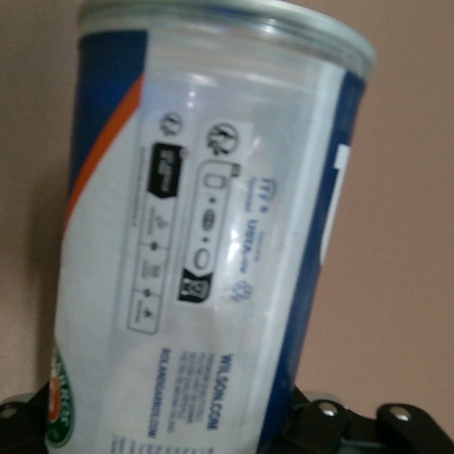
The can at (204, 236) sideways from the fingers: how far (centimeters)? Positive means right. 1.2
